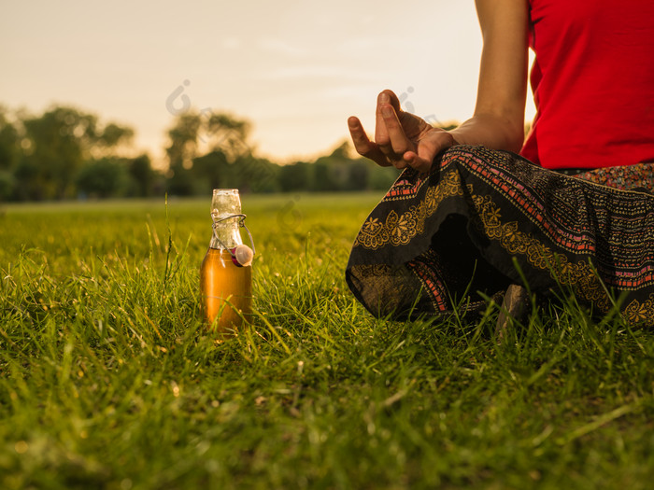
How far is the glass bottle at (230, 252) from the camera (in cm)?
77.4
